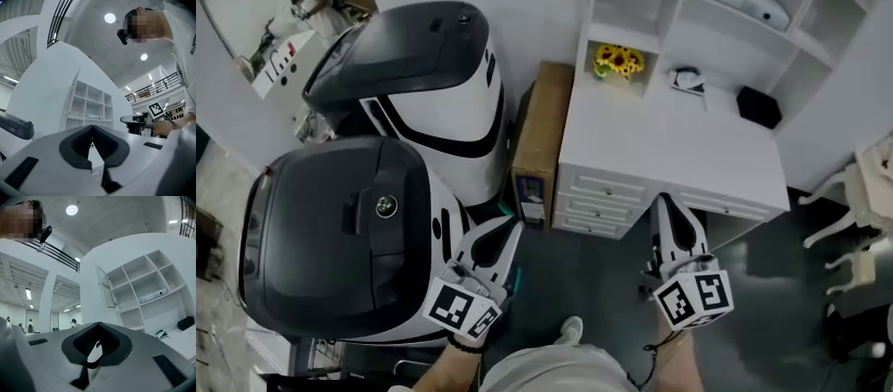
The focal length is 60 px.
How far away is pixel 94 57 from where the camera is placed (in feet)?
14.451

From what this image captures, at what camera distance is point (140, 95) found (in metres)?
4.592

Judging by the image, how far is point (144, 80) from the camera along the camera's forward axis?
5.566 metres

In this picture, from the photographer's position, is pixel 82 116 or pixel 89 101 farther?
pixel 89 101

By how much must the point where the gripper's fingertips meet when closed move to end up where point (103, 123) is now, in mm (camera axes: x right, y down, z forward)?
(136, 571, 1228)

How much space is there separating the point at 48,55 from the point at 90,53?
410.7cm

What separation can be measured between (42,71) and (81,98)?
1012 mm

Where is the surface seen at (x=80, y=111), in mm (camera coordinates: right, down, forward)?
(-304, 248, 1000)

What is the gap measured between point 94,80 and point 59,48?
1.581 meters

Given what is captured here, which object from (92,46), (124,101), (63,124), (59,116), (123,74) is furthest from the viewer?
(123,74)

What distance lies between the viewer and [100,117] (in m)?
1.019

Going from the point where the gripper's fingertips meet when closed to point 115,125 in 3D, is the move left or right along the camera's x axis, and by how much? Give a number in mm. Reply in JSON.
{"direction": "right", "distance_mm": 542}

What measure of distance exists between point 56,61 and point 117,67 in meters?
5.390

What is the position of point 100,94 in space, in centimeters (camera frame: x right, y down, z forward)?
(6.0, -7.7, 136.9)

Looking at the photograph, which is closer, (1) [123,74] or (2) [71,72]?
(2) [71,72]

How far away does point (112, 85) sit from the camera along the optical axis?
2286 millimetres

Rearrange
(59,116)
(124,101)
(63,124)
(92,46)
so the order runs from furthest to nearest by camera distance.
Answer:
1. (92,46)
2. (124,101)
3. (59,116)
4. (63,124)

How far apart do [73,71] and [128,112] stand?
264.2cm

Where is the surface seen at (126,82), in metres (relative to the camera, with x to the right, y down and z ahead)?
(3.055, -1.634, 5.835)

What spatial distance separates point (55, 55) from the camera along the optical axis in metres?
1.084

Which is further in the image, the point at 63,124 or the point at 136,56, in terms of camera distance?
the point at 136,56

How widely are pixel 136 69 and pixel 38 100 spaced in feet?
22.440

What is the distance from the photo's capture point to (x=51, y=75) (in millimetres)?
927

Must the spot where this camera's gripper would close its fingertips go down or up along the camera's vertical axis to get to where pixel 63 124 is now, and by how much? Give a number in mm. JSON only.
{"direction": "down", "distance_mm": 308}

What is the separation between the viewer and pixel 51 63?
0.977m

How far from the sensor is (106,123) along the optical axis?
4.526 ft

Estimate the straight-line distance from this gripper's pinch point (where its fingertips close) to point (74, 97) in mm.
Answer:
855
